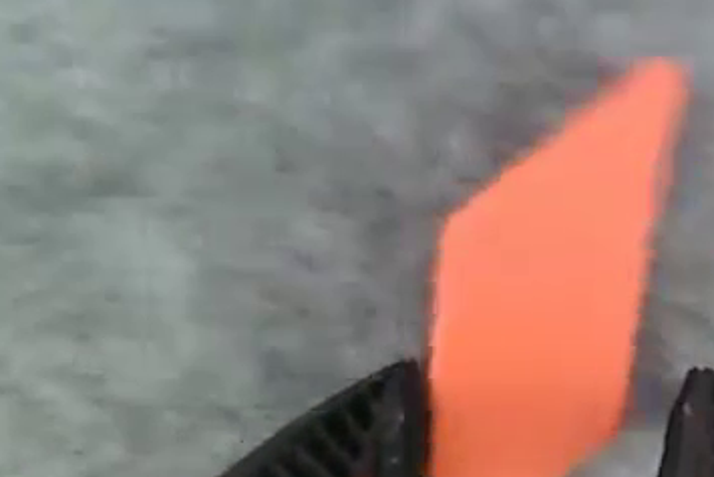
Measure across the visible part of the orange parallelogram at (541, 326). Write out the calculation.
Real size ≈ 2.5 cm
Endpoints: (433, 305), (634, 345)
Size in pixels = sqrt((634 - 433)^2 + (345 - 305)^2) = 205 px
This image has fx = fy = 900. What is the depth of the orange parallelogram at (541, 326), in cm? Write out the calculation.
Depth = focal length * real size / size in pixels = 900 * 2.5 / 205 = 11.0 cm
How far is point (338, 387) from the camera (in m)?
0.118
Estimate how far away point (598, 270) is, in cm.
11.0
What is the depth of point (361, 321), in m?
0.117
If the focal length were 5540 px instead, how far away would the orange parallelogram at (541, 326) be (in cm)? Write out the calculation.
Depth = focal length * real size / size in pixels = 5540 * 2.5 / 205 = 67.6 cm
